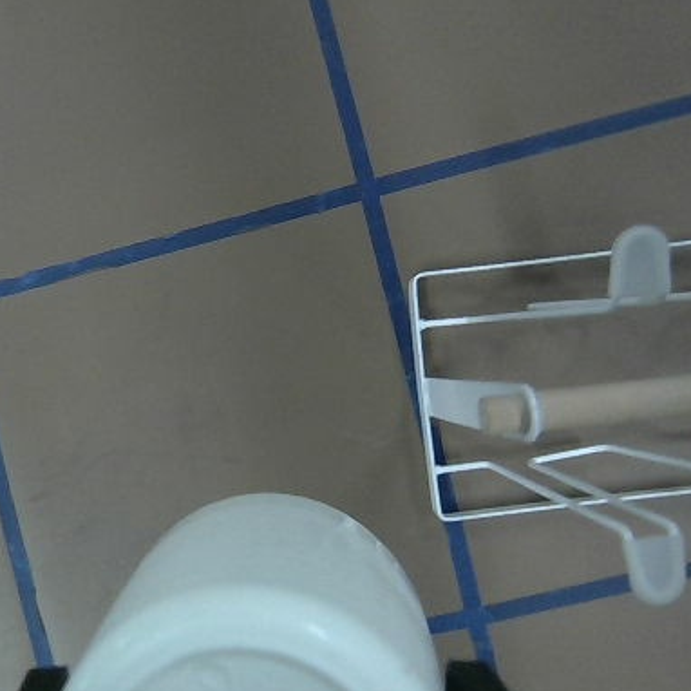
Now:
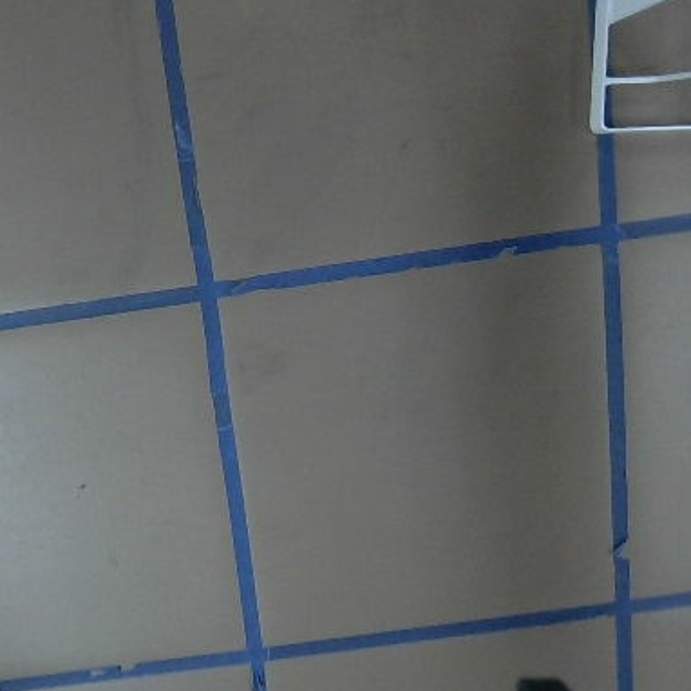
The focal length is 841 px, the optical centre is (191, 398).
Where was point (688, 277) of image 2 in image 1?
[574, 657]
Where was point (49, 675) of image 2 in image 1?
out of view
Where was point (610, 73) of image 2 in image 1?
[438, 461]
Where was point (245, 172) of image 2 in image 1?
[84, 587]
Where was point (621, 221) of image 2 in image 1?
[487, 604]
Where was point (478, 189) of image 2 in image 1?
hidden
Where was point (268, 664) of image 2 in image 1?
out of view
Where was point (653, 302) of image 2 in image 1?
[541, 687]
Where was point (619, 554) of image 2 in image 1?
out of view
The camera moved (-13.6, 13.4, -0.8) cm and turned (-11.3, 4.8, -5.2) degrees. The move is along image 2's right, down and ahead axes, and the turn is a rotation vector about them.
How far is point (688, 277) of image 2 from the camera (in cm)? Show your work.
Same point in image 1: (574, 657)
Lens distortion: small
Corrected for the turn = (574, 657) rotated by (11.3, -4.8, 5.2) degrees = (462, 506)
Shift in y = 506 − 277 = 229 px
Pixels from centre = 506 − 398 = 108 px
Depth = (focal length × move down − pixels from centre × move ahead) ÷ shift = (841 × 13.4 − 108 × (-0.8)) ÷ 229 = (11269.4 − (-86.4)) ÷ 229 = 11355.8 ÷ 229 = 49.6 cm
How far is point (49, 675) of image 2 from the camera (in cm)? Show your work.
Same point in image 1: out of view, so can't triangulate
Depth ≈ 55.2 cm
